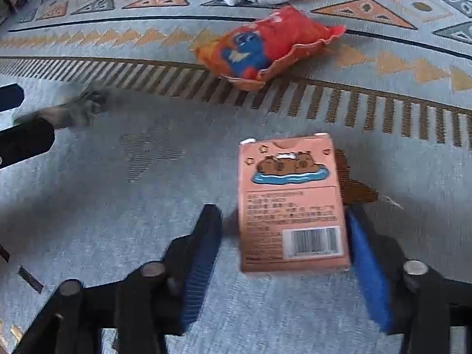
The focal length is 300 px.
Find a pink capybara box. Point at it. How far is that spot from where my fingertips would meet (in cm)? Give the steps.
Where the fingertips would meet: pixel (282, 216), depth ~ 12.9 cm
Pink capybara box: pixel (294, 209), depth ~ 11.1 cm
Forward = object depth - fingertip depth = 11.1 - 12.9 = -1.8 cm
Right of the fingertips ~ 0.4 cm
Down from the fingertips ~ -0.8 cm
Distance = sqrt(forward**2 + right**2 + down**2) = sqrt((-1.8)**2 + 0.4**2 + (-0.8)**2) = 2.0 cm
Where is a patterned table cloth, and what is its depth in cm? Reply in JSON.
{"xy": [373, 348], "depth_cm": 9.4}
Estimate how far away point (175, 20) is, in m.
0.235
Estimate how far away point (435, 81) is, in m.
0.174
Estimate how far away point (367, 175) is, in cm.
14.0
